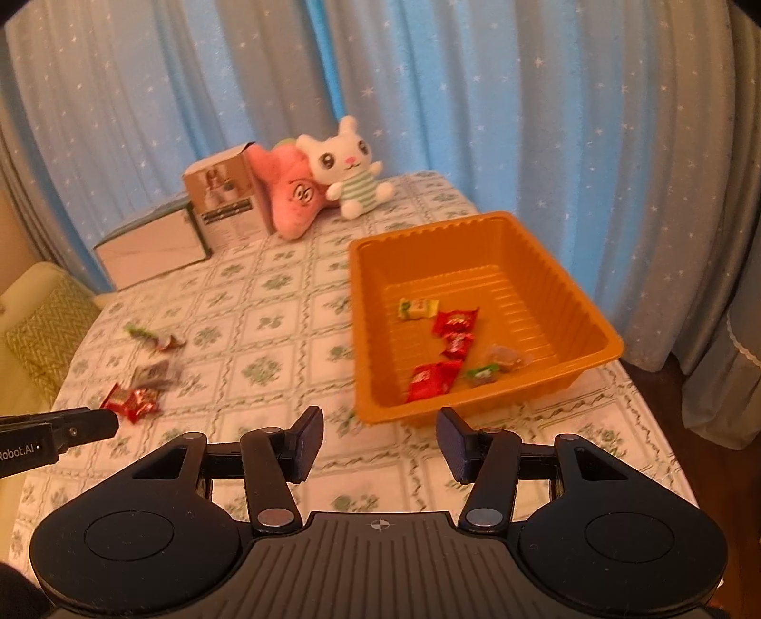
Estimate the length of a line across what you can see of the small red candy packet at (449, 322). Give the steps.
Actual span ≈ 4.5 cm
Edges: (434, 324), (475, 320)
Span in the image = √((475 − 434)² + (324 − 320)²) = 41 px
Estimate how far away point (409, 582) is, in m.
0.043
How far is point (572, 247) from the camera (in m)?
0.877
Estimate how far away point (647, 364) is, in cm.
103.6
